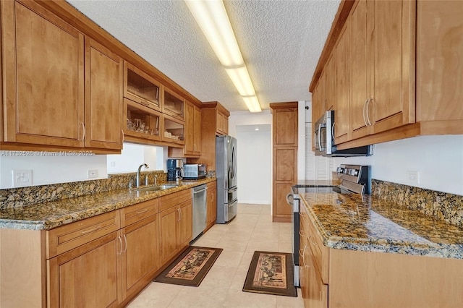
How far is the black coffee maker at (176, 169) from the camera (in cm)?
387.5
